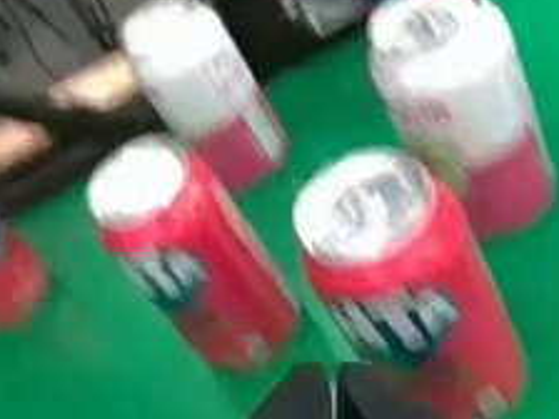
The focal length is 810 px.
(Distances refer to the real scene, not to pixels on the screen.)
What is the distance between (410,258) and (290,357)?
16.7cm

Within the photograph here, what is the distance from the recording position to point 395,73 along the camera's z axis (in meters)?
0.370

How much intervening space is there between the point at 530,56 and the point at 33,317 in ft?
1.249

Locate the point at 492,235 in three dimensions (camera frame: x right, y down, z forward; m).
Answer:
(0.112, 0.014, 0.428)

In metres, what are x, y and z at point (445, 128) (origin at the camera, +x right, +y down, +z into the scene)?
(0.076, -0.037, 0.378)

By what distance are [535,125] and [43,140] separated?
0.457 meters

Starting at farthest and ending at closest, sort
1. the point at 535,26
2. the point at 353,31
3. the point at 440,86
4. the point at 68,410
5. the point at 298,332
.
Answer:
1. the point at 353,31
2. the point at 535,26
3. the point at 68,410
4. the point at 298,332
5. the point at 440,86

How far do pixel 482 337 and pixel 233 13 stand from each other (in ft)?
1.208

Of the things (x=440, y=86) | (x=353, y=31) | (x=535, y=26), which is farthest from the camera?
(x=353, y=31)

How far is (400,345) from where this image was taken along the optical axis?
309 millimetres

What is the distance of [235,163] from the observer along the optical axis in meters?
0.544

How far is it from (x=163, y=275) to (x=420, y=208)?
15.1cm

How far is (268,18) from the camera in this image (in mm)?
620

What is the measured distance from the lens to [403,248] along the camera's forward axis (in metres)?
0.287

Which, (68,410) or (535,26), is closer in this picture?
(68,410)

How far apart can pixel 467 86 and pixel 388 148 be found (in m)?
0.161

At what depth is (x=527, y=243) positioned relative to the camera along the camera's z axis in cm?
41.8

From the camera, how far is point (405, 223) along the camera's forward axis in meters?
0.292

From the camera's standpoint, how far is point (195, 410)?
44.2 cm

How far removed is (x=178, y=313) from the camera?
41.5 centimetres

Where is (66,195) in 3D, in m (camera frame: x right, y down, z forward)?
(-0.178, -0.011, 0.677)

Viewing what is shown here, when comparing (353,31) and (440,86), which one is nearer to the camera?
(440,86)

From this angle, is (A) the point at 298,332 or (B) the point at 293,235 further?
(B) the point at 293,235
